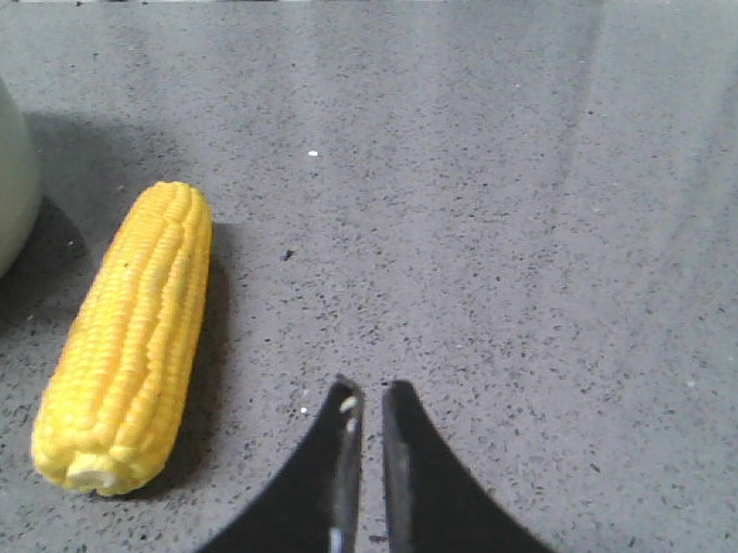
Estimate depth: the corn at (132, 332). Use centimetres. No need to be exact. 24 centimetres
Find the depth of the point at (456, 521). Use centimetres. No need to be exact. 7 centimetres
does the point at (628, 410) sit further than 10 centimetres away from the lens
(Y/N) Y
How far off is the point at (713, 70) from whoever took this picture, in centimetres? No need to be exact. 47 centimetres
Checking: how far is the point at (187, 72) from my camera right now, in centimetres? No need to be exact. 49 centimetres
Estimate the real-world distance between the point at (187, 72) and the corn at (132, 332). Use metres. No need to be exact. 0.32 metres
